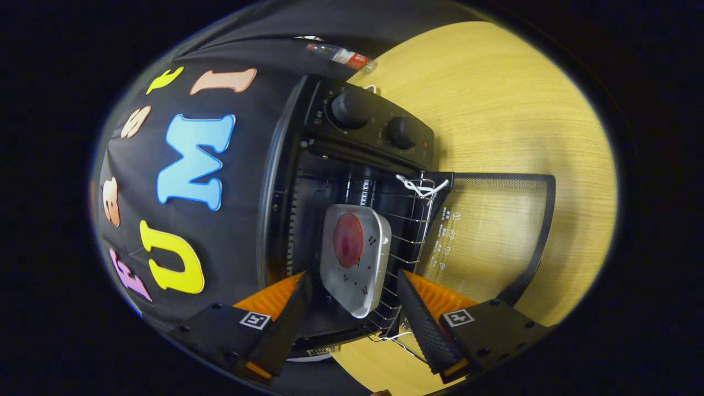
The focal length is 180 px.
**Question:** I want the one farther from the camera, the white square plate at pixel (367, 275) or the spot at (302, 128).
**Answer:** the white square plate at pixel (367, 275)

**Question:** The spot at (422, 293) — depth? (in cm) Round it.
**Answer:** 10 centimetres

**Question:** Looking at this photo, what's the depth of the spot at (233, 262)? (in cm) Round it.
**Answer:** 48 centimetres

